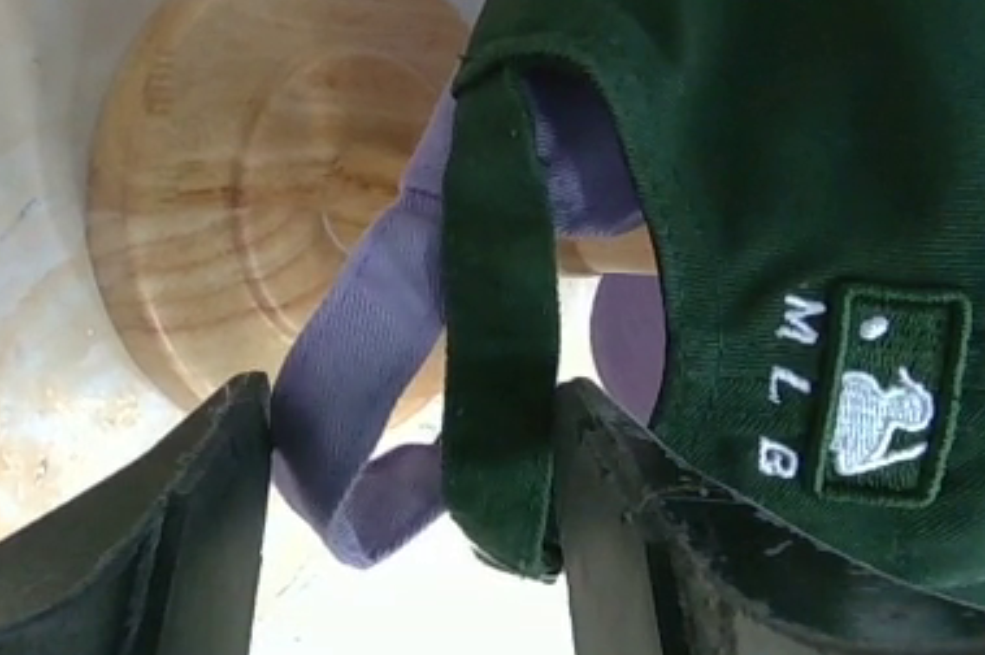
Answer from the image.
Am I to the right of the white logo at (871, 414), meaning I should slide left? (Y/N)
N
